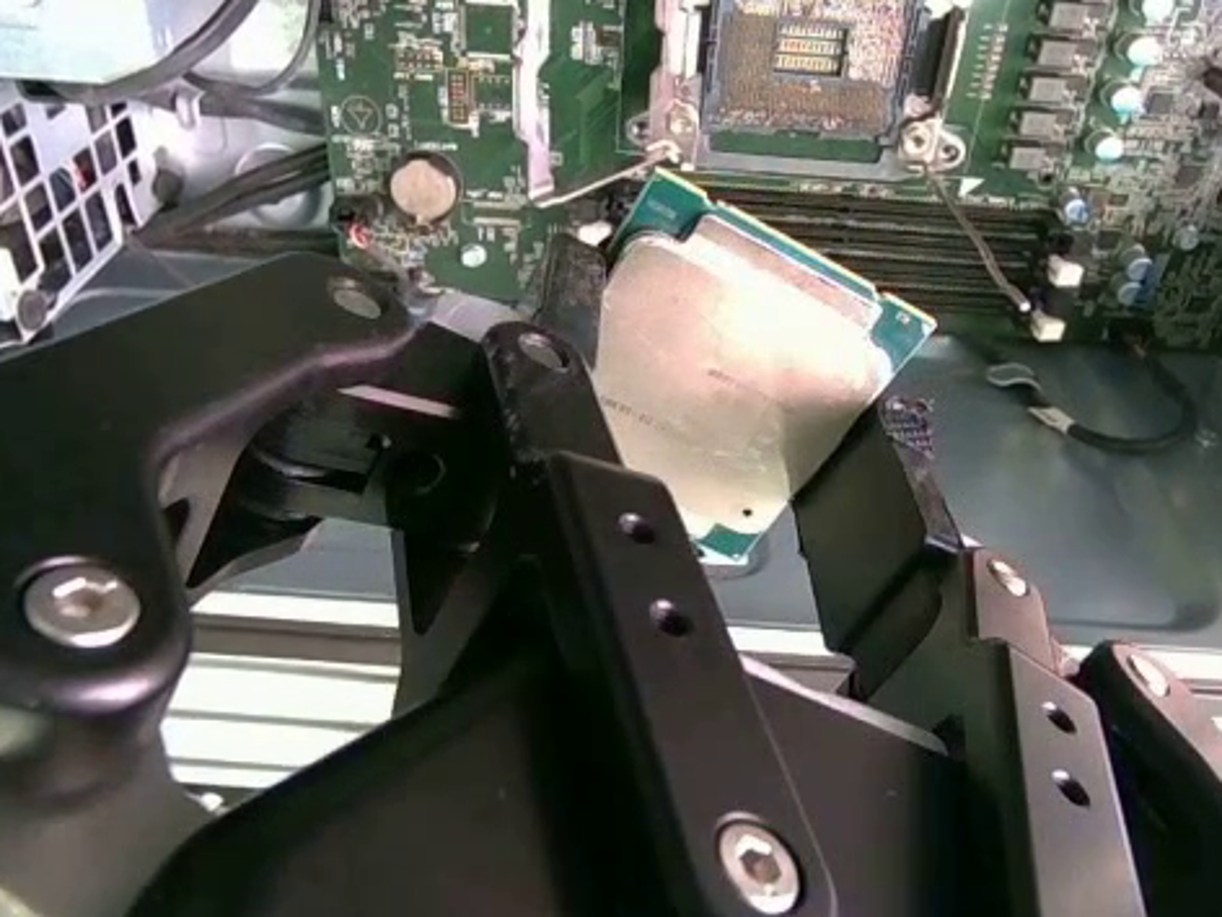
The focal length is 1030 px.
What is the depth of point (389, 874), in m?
0.061
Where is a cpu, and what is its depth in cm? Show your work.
Position in the image: (739, 358)
Endpoints: (608, 268), (831, 449)
Span in pixels = sqrt((831 - 608)**2 + (449 - 268)**2) = 287 px
Real span ~ 4.2 cm
Depth = focal length * real span / span in pixels = 1030 * 4.2 / 287 = 15.1 cm
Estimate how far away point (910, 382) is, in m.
0.335
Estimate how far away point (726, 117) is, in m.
0.304
